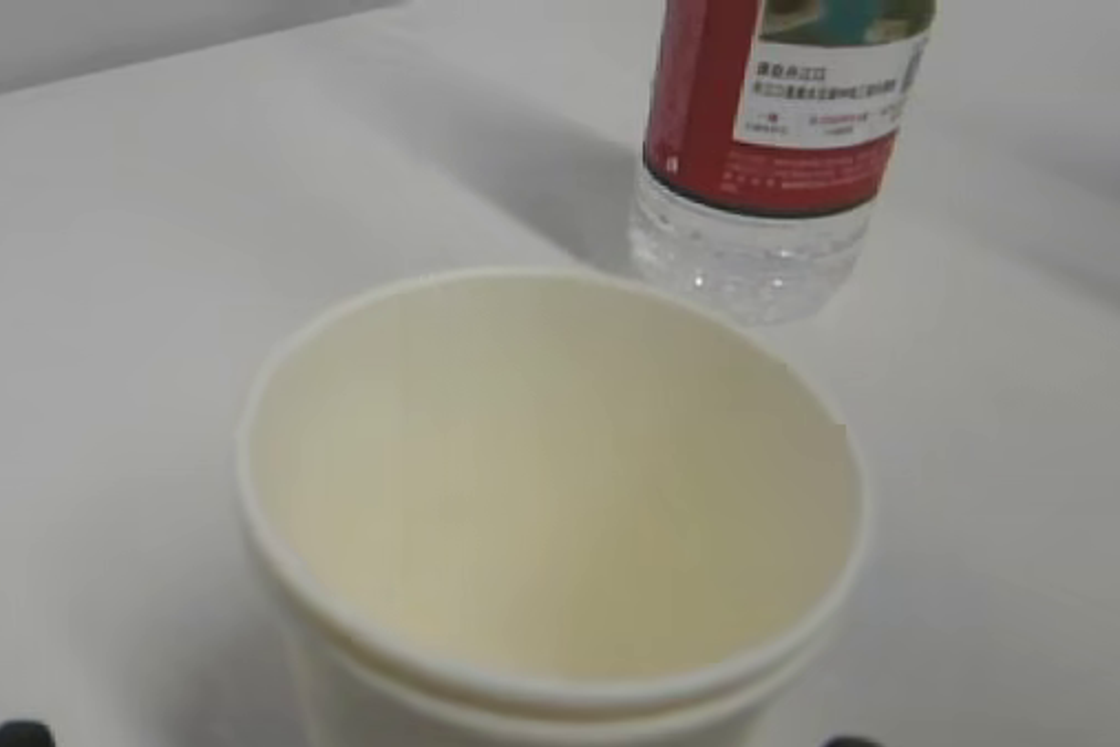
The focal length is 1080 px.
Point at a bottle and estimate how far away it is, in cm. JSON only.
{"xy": [778, 93], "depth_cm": 25.5}
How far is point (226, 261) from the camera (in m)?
0.315
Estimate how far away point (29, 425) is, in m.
0.255
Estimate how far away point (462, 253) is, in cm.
32.3
